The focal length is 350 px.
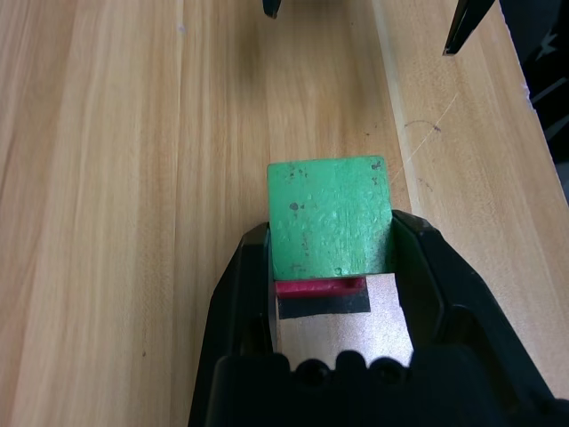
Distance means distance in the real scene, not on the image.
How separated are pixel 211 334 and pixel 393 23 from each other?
9.95 inches

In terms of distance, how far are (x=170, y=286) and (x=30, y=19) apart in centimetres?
22.1

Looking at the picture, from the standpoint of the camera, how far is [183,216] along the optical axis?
0.676ft

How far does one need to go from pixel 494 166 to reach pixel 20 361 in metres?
0.287

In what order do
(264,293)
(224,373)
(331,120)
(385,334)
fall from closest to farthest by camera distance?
(224,373)
(264,293)
(385,334)
(331,120)

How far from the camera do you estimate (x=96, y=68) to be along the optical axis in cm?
23.7

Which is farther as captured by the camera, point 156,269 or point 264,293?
point 156,269

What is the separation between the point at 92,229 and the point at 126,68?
0.113 metres

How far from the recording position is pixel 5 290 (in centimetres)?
19.3

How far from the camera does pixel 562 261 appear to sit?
193 millimetres

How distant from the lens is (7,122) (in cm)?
22.5

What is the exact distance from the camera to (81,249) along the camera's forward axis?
200 millimetres

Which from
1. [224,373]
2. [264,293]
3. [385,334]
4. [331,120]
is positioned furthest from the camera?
[331,120]

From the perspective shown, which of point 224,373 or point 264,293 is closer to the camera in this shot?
point 224,373

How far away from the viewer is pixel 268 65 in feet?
0.780

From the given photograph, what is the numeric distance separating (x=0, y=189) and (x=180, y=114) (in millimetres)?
117

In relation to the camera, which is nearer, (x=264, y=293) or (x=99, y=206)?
(x=264, y=293)

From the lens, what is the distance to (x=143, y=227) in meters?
0.204

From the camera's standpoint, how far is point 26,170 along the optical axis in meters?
0.215

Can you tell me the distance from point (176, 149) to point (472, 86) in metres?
0.197

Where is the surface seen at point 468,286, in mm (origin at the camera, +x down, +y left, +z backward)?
(17, -44, -84)

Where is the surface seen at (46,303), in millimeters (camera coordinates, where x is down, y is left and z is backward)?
(48, 130, -191)

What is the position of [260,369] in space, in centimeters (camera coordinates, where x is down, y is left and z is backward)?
(2.7, 0.4, -6.2)
